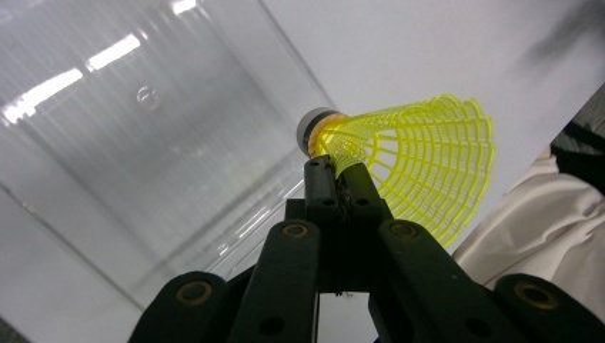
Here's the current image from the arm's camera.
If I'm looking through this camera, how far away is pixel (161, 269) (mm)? It's about 231 millimeters away.
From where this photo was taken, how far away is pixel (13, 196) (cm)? That's 19.6 centimeters.
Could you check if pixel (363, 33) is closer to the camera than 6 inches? Nope.
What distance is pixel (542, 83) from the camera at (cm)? 37.3 centimeters.
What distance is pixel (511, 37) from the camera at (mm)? I'd estimate 351 millimeters.
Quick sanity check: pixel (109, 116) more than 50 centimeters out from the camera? Nope.
